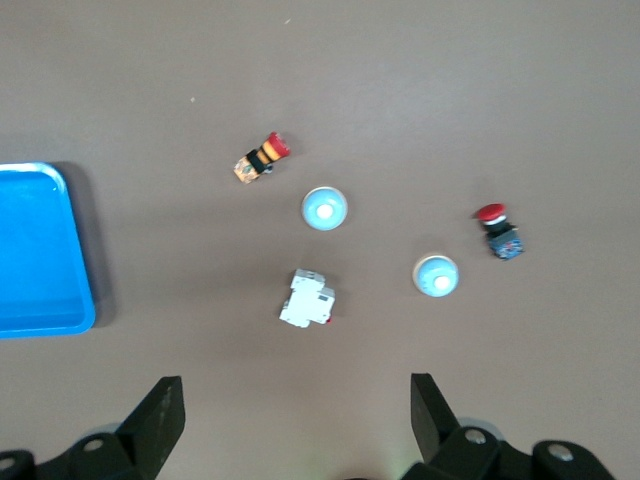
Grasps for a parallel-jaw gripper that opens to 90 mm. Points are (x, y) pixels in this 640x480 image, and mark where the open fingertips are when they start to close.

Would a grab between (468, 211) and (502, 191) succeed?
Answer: No

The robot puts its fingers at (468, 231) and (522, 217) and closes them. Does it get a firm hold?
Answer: Yes

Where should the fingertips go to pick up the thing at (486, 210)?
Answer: [[479, 239], [516, 221]]

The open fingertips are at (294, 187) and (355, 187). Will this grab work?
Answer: No

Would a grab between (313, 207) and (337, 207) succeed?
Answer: No

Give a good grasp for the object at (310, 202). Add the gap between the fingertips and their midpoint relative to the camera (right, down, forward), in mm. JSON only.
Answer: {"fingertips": [[297, 203], [352, 210]], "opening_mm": 79, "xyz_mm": [4, -50, 561]}

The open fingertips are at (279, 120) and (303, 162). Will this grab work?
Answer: No

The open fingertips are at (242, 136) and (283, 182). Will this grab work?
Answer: Yes

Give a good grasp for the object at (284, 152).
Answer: [[250, 142], [276, 176]]

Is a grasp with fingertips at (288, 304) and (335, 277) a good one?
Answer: No

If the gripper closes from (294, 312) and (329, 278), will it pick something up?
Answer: No

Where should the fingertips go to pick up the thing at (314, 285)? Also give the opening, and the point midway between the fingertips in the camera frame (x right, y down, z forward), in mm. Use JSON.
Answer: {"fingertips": [[285, 288], [336, 306]], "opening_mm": 83, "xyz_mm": [-17, 86, 596]}

